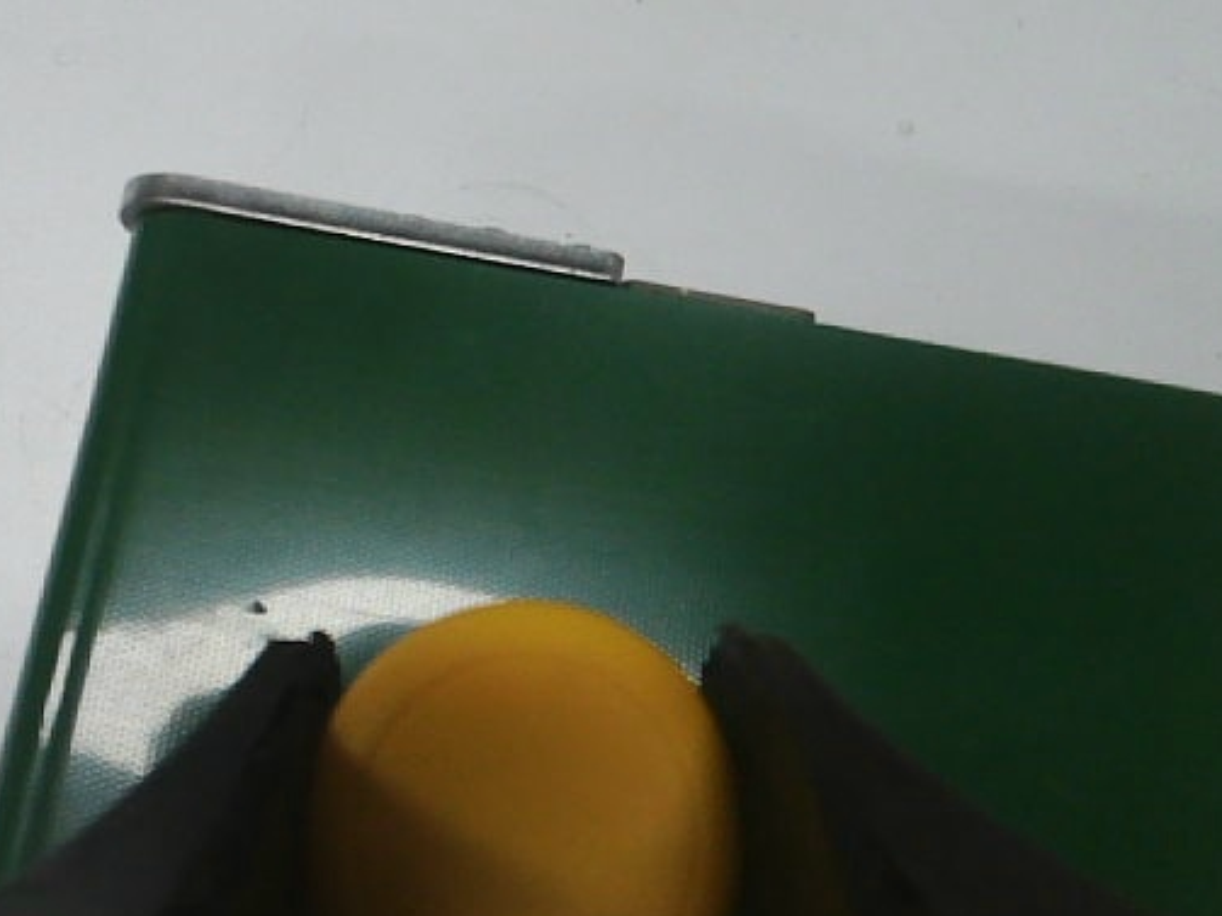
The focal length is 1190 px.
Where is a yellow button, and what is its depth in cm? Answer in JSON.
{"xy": [525, 798], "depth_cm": 10.8}
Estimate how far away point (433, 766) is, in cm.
10.9
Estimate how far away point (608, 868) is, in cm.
10.6
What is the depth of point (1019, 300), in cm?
27.8
